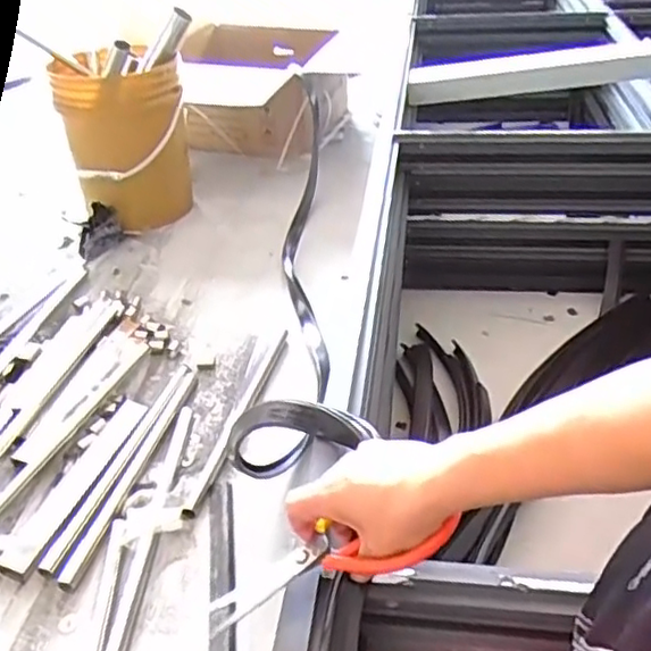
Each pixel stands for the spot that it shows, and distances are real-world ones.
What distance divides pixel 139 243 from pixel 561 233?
0.946 meters

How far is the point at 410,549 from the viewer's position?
47.5 centimetres

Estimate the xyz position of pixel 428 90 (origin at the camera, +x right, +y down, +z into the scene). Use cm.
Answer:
(23.8, -54.2, 162.5)

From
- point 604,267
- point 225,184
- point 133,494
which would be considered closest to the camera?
point 133,494

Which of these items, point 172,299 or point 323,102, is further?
point 323,102

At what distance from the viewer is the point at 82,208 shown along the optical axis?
1742mm

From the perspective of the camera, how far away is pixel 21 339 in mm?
1330

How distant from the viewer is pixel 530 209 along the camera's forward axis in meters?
1.372

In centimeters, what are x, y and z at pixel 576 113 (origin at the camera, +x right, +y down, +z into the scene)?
(81.3, -68.8, 228.8)

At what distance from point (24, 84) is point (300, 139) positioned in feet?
3.816

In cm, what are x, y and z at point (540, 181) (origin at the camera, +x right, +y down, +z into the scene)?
(40.6, -27.3, 133.6)

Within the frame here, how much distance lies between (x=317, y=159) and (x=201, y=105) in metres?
0.346

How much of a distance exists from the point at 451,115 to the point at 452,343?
43.49 inches

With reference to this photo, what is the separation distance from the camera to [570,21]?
79.36 inches

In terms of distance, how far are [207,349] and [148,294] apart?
249 millimetres

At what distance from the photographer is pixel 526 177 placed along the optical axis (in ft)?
4.387

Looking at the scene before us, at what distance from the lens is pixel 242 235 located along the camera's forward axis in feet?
5.712

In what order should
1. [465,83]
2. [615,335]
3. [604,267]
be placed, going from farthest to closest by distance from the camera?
1. [465,83]
2. [604,267]
3. [615,335]

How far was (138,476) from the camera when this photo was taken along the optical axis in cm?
103.9

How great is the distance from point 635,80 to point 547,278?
0.534 m

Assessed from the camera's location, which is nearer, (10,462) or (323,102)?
(10,462)

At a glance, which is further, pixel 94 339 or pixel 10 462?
pixel 94 339

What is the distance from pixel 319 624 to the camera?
496mm
